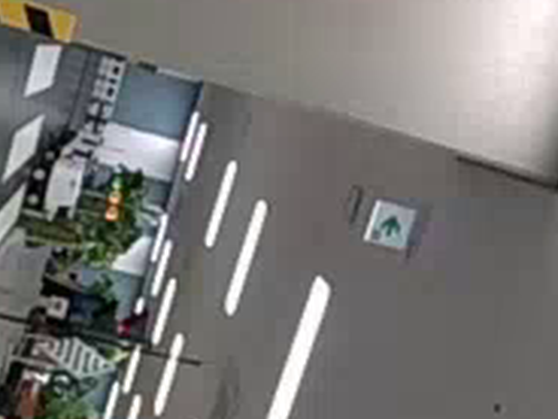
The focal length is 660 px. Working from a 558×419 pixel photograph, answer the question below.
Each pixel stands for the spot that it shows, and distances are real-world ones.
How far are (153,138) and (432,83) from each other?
9271 millimetres

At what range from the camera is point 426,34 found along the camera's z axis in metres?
2.35

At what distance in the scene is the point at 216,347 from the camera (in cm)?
708.5

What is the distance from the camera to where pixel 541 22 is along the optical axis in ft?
7.96

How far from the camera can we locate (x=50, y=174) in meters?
8.95

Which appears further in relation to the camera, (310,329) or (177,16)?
(310,329)

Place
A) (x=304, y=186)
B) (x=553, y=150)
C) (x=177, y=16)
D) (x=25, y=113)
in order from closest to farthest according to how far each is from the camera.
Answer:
(x=177, y=16) → (x=553, y=150) → (x=304, y=186) → (x=25, y=113)

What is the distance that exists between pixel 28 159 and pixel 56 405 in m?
3.62

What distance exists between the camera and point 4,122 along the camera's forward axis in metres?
5.75

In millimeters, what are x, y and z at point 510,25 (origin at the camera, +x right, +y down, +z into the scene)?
(828, -664, 2408)

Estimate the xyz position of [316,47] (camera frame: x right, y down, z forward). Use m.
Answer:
(0.128, -0.568, 2.286)

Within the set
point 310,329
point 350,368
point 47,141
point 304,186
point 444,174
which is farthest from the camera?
point 47,141

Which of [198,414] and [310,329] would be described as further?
[198,414]

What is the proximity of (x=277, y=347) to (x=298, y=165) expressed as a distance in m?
1.71

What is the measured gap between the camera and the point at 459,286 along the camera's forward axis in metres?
3.08

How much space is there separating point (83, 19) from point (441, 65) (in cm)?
126.6

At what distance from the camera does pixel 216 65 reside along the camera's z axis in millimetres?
2232

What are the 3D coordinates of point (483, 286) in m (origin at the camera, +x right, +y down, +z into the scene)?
(0.857, 0.324, 2.896)

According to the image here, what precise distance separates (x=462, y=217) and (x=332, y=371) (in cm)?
148.6

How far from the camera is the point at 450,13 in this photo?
2354 mm

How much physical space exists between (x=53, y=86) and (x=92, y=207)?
2067mm

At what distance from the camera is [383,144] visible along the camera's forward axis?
14.223 ft

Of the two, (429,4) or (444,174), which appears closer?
(429,4)
